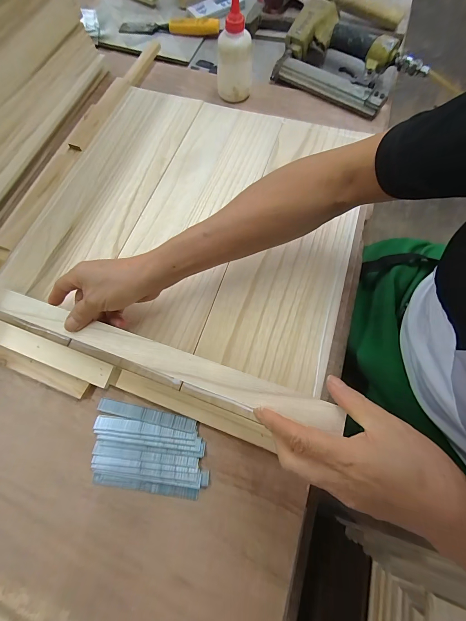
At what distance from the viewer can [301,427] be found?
237 mm

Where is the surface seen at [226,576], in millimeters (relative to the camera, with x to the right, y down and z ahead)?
(-7, 247, 297)

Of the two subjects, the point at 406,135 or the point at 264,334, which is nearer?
the point at 406,135

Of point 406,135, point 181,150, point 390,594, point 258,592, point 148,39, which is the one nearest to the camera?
point 406,135

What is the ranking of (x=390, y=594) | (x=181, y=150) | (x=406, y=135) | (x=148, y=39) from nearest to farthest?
(x=406, y=135), (x=390, y=594), (x=181, y=150), (x=148, y=39)

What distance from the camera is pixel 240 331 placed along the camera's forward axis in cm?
35.6

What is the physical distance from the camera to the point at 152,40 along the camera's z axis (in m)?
0.560

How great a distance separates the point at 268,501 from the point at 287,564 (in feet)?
0.169

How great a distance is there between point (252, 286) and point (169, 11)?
73.0cm

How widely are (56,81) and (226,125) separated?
31.8 centimetres

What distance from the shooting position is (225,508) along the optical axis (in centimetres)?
31.0

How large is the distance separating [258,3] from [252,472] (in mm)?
906

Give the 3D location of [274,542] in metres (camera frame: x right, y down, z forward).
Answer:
(0.038, 0.221, 0.304)

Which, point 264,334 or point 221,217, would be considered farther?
point 264,334

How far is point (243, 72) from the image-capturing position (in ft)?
1.474

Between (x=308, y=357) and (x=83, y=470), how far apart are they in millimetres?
282

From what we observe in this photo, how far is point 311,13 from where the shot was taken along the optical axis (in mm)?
474

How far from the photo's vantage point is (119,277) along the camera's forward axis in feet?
0.893

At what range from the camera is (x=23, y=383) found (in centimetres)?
34.8

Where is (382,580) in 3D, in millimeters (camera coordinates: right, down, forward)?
(173, 311, 380)

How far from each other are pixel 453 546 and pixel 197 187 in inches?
17.92

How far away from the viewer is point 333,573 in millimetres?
604

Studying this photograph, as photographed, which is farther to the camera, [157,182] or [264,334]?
[157,182]
